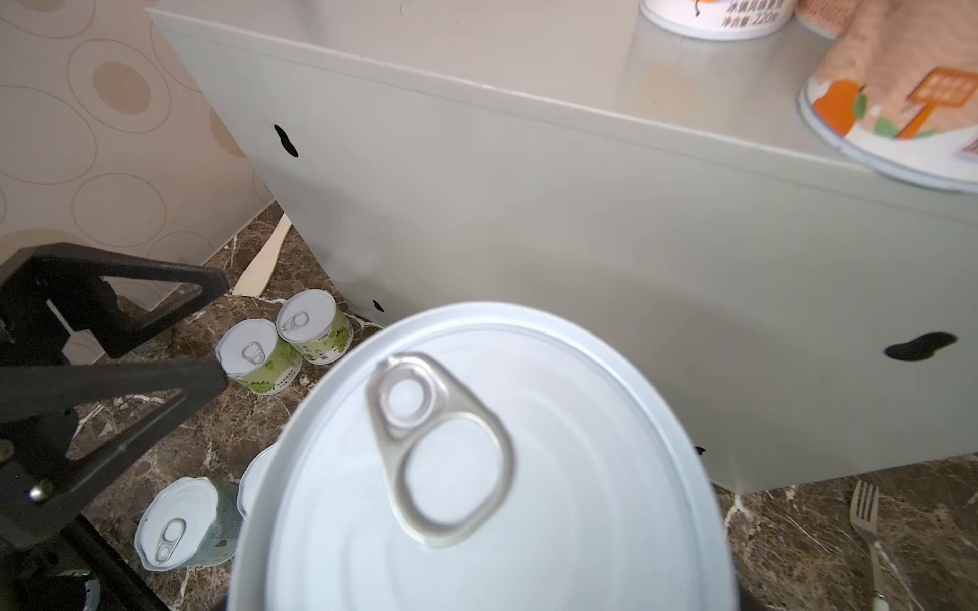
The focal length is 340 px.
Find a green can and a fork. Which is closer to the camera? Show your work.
Green can: pixel (260, 359), depth ~ 41.4 cm
Fork: pixel (864, 505), depth ~ 35.7 cm
Comparison: 35.7 < 41.4
Closer: fork
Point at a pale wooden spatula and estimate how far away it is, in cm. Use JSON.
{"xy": [252, 281], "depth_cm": 54.8}
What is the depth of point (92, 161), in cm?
46.5
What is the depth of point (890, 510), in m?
0.36
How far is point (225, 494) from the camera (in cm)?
34.8
